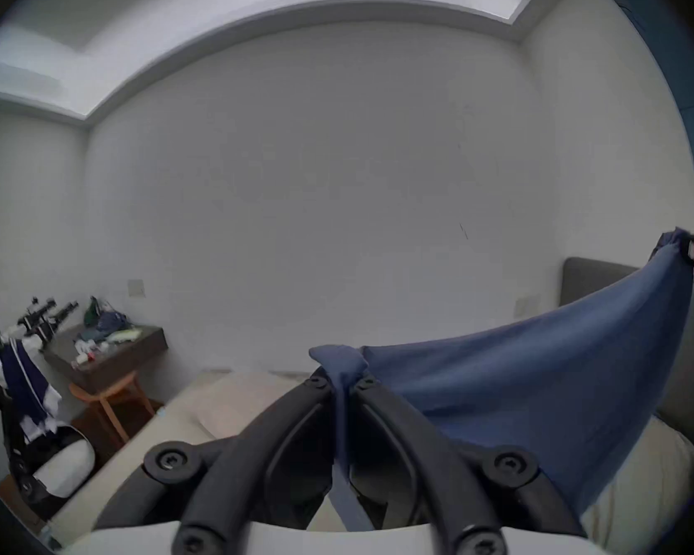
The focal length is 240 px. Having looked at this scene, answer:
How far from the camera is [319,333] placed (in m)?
1.050

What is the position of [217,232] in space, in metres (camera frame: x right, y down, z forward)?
(-0.605, -0.204, 0.980)

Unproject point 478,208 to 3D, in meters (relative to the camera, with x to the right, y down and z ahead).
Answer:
(0.586, -0.299, 0.914)

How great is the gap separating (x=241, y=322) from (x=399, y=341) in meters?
0.749

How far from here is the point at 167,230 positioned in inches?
38.90

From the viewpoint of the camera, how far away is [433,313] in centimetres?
101.3

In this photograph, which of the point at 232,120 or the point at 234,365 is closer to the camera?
the point at 232,120

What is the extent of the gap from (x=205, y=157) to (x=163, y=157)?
0.319m

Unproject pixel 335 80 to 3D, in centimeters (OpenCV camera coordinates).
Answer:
(-4.9, -89.6, 82.7)

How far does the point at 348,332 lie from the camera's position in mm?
1044

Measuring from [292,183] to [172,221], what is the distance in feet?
2.234

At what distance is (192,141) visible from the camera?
2.946 feet

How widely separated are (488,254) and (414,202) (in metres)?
0.420

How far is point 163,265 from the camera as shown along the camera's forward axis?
1025 millimetres

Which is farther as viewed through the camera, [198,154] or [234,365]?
[234,365]

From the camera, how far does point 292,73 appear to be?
82.2 cm

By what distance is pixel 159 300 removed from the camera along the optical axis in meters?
1.067

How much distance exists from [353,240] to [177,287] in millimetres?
957

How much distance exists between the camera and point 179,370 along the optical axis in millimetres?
1152

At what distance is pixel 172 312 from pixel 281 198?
889 millimetres
